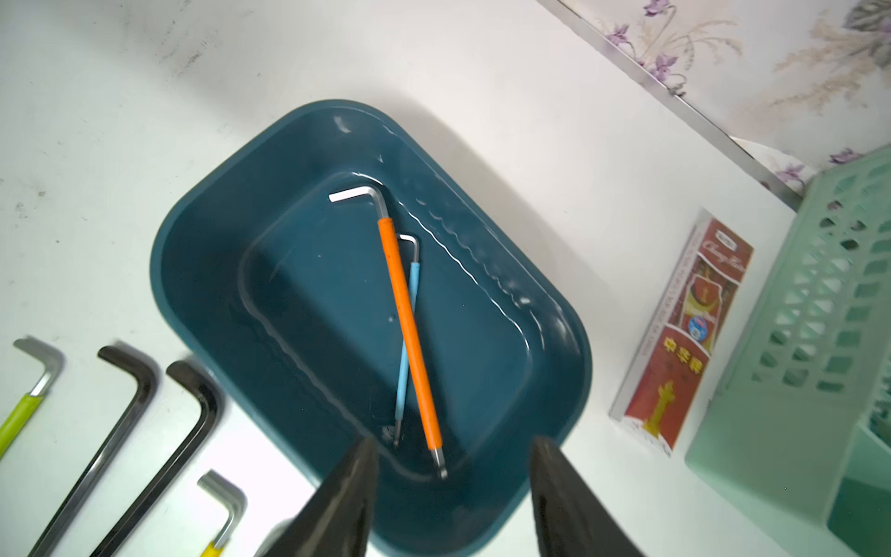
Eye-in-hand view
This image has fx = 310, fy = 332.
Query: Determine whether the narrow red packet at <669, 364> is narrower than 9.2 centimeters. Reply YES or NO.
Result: YES
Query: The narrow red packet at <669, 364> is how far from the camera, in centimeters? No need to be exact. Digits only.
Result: 26
